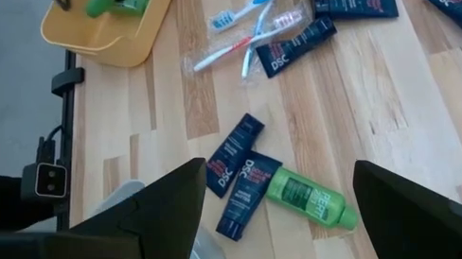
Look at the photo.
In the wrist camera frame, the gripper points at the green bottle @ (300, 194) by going down.
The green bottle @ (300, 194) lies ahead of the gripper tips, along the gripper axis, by 18 cm.
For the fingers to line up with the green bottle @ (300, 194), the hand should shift 4 cm right.
